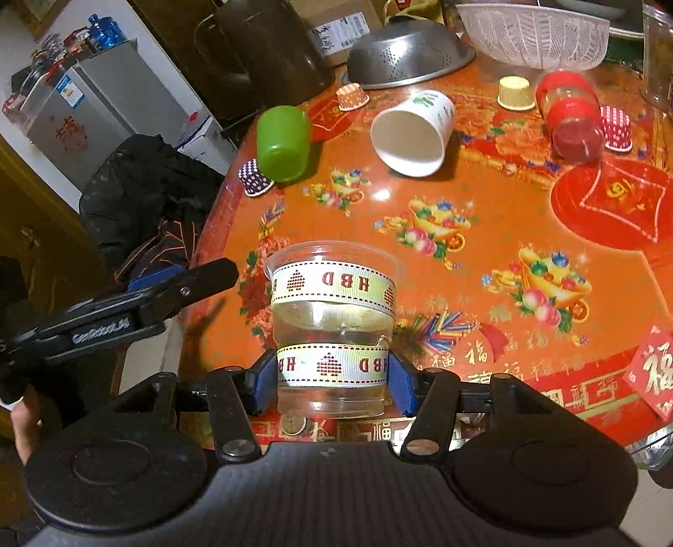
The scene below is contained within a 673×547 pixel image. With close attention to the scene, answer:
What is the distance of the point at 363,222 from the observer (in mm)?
286

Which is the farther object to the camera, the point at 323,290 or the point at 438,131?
the point at 438,131

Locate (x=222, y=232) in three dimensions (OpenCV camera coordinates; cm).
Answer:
(-14.2, -6.3, 38.1)

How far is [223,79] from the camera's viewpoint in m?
0.503

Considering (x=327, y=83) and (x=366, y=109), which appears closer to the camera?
(x=366, y=109)

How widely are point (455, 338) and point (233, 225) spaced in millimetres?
299

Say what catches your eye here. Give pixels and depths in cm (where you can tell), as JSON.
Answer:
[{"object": "white paper cup", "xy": [414, 130], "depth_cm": 24.6}, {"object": "red-banded clear cup", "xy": [571, 114]}, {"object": "clear plastic cup", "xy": [332, 324]}, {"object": "green cup", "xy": [284, 141], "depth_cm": 33.0}]

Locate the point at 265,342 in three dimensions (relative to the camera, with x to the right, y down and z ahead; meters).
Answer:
(-0.058, 0.052, 0.259)

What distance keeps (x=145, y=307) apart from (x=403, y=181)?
256 mm

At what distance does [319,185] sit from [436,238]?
0.532 ft

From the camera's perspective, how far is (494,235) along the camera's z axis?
0.724ft

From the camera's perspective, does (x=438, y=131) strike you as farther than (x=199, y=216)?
No

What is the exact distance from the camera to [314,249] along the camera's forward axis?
0.426 feet

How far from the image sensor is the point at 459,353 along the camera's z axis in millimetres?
188

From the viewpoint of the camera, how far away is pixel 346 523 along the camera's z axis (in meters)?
0.038

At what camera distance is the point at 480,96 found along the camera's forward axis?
1.074 ft

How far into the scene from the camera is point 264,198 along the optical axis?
382 mm

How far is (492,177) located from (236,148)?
1.310 meters
